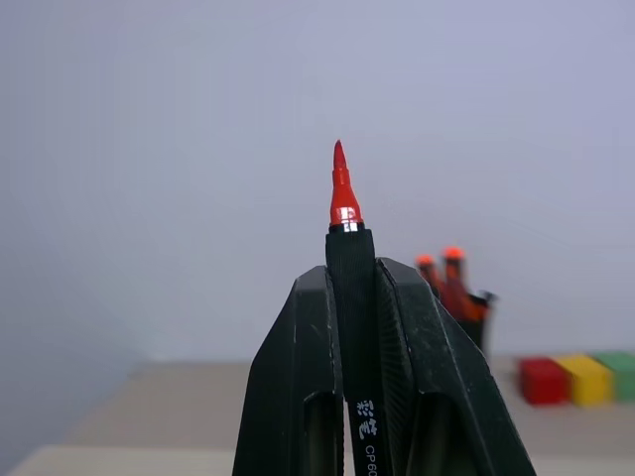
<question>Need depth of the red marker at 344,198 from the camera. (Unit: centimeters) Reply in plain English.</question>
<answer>The distance from the camera to the red marker at 344,198 is 10.5cm.</answer>
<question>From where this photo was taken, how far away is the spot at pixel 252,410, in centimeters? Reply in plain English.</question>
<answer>The spot at pixel 252,410 is at a depth of 6.1cm.</answer>
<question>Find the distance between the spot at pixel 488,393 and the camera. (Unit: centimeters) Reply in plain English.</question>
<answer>The spot at pixel 488,393 appears at a camera distance of 5.9cm.</answer>
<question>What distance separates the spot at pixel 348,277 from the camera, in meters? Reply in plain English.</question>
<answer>The spot at pixel 348,277 has a depth from the camera of 0.094m.</answer>
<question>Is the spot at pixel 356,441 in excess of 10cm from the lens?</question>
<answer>No.</answer>
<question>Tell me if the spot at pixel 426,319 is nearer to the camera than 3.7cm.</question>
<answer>No.</answer>
